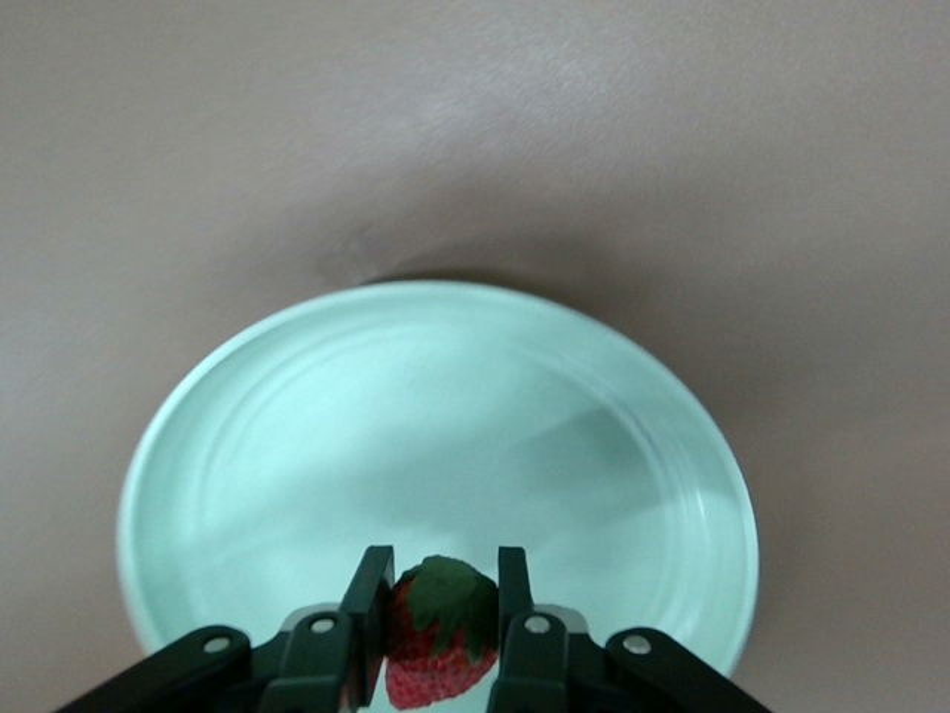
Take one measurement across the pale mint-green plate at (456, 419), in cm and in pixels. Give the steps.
Real size ≈ 17.8 cm
Edge pixels: (134, 459), (743, 483)
Size in pixels = √((743 − 134)² + (483 − 459)²) = 609 px
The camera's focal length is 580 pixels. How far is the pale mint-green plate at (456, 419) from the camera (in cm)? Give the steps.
Distance = focal length × real size / size in pixels = 580 × 17.8 / 609 = 17.0 cm
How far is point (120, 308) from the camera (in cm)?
18.1
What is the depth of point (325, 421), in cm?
18.4
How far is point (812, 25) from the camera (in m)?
0.151
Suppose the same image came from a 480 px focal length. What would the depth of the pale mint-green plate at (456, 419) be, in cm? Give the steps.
Distance = focal length × real size / size in pixels = 480 × 17.8 / 609 = 14.0 cm
